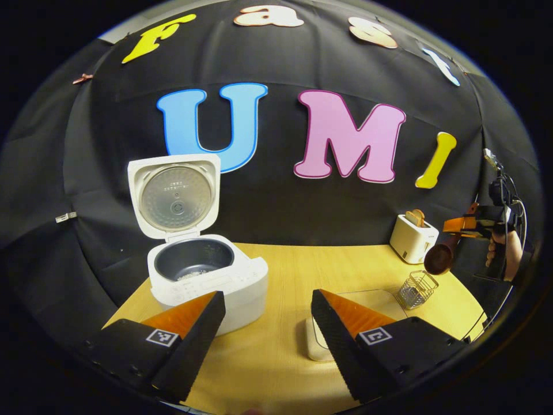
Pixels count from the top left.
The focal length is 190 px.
> How far is the white rice cooker located at column 209, row 277 from where the picture was taken? (in cm)
It's 29.0 cm away.
> Find out if the surface at column 408, row 221 is farther than 100 cm from the camera
No.
> Is the surface at column 355, row 233 nearer than 50 cm to the camera or not?
No.
> Work out how far the wooden table located at column 284, row 271 is from the camera's viewpoint. (in cm)
57.5 cm from the camera.
> Between the white toaster located at column 413, row 236 and the pale container located at column 318, row 346, which is at greater depth?
The white toaster, it's more distant.
> Give me the depth of the surface at column 146, row 288. (in cm)
Somewhere near 42.1 cm.
> distance camera the surface at column 418, row 274
(in cm)
I'd say 49.4 cm.
